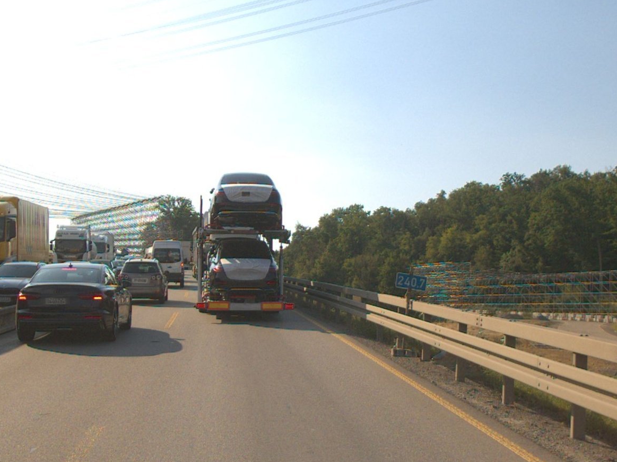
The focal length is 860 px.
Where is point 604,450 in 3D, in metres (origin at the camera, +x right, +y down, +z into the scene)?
(2.58, 1.83, 7.58)

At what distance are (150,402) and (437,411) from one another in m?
3.05

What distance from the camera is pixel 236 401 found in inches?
375

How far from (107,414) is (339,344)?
8164 mm

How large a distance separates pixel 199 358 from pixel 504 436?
665 centimetres

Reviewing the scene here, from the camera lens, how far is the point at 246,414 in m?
8.69

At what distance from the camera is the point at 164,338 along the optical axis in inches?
660

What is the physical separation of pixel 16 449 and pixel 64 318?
8.06 meters

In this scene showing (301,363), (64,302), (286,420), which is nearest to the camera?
(286,420)

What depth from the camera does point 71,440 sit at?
718 centimetres

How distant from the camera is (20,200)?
35.7 m

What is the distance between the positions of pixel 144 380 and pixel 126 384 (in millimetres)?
446

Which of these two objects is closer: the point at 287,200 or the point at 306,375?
the point at 306,375

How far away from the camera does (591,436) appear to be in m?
8.45

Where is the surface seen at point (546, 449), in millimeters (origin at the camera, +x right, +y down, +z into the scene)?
(2040, 1790, 7425)

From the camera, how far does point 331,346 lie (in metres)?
15.7

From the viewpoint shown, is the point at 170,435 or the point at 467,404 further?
the point at 467,404

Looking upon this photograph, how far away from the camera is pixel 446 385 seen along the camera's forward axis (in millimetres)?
11494

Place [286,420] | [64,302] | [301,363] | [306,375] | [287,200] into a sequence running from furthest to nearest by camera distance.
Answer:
[287,200]
[64,302]
[301,363]
[306,375]
[286,420]

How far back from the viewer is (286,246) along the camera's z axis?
25.4 m

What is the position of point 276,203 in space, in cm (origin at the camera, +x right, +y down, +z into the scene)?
(-82, -67, 2162)

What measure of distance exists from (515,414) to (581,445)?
171 cm

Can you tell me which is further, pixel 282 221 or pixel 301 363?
pixel 282 221
